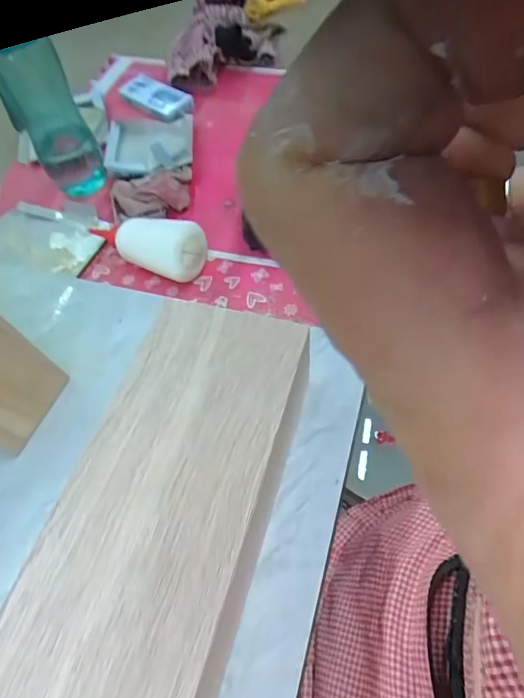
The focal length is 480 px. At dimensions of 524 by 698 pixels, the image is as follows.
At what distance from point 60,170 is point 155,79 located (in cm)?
26.0

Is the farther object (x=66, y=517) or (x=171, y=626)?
(x=66, y=517)

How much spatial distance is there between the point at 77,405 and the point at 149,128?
0.460 meters

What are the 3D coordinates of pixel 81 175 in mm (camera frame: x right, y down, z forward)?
(-241, -231, 635)

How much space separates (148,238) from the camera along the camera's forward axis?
51.1 cm

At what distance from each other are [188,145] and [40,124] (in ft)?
0.633

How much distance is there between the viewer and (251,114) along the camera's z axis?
0.787 metres

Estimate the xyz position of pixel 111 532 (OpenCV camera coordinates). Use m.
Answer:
(-0.093, 0.114, 0.295)

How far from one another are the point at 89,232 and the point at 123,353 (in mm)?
207

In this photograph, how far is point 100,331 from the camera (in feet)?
1.615

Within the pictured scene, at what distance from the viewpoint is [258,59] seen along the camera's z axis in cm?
76.1

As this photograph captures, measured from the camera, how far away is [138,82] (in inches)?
29.72

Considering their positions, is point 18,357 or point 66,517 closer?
point 66,517

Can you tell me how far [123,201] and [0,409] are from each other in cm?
31.2

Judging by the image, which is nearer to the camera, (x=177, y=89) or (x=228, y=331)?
(x=228, y=331)

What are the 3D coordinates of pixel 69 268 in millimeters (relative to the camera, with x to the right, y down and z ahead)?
(-230, -96, 572)

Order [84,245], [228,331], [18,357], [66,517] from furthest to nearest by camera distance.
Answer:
[84,245] → [18,357] → [228,331] → [66,517]

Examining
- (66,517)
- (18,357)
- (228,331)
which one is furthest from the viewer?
(18,357)

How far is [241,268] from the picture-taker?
1.780 ft

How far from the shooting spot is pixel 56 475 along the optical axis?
0.415 metres

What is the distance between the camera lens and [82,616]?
0.272 meters

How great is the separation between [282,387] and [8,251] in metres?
0.445

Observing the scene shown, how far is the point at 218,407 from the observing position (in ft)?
1.106
